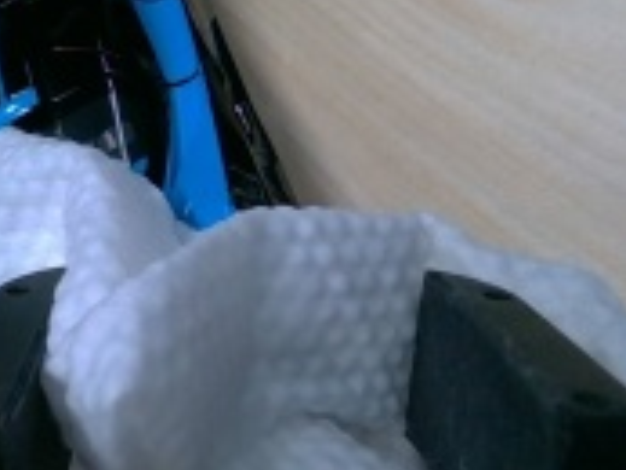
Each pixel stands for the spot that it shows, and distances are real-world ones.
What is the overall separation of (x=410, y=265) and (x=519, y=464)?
0.03m

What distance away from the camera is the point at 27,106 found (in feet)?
0.43

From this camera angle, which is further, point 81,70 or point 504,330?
point 81,70

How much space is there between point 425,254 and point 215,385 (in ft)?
0.11

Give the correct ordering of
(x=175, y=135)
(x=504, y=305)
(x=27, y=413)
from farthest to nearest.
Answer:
(x=175, y=135) > (x=504, y=305) > (x=27, y=413)

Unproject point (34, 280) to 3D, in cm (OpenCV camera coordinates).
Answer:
(-3.1, 0.5, 8.4)

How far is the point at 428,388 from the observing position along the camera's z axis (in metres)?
0.09

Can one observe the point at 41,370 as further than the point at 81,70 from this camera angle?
No

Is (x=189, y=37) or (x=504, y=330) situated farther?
(x=189, y=37)

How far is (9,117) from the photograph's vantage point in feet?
0.43

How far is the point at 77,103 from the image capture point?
130 millimetres

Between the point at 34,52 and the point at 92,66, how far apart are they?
13 millimetres

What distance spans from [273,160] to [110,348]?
0.227 feet

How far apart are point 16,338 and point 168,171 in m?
0.06

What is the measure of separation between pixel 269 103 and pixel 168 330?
8.6 cm

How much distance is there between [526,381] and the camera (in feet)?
0.23

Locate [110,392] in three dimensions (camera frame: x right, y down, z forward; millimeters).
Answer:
(-18, 14, 68)

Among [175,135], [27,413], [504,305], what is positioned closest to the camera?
[27,413]

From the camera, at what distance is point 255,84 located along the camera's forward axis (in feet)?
0.51

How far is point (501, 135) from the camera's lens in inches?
5.22

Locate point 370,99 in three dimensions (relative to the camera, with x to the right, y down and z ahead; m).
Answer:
(0.009, -0.024, 0.144)

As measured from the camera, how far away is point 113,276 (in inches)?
3.18

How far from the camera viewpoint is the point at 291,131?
14.6 cm
